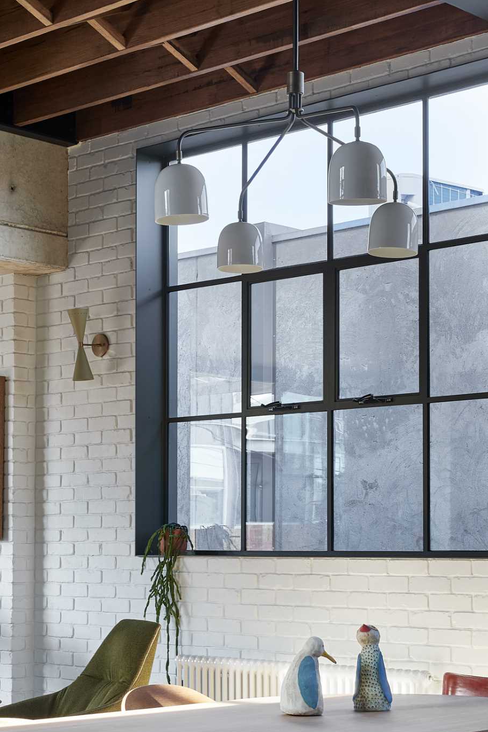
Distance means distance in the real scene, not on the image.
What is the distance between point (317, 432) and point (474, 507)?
907mm

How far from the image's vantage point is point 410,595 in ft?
19.3

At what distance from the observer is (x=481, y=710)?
13.8ft

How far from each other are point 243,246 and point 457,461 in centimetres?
204

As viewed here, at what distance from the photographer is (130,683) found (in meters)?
5.72

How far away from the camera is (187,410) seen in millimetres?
7113

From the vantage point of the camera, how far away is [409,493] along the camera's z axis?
613cm

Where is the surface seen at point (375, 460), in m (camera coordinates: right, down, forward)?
(0.60, 0.43, 6.28)

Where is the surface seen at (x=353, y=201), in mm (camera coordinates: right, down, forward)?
(297, -446, 3840)

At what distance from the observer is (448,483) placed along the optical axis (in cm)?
601

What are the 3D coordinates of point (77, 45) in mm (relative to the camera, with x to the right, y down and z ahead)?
(-743, -1423, 6281)

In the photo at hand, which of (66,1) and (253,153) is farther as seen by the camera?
(253,153)

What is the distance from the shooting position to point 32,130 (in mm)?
7253

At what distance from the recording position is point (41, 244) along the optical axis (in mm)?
7343

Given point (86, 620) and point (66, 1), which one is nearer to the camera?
point (66, 1)

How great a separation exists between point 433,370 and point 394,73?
1328mm

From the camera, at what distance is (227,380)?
6.92 metres

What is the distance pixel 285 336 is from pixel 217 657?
157 centimetres

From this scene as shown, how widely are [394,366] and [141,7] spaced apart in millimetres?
1898

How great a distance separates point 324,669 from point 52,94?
124 inches
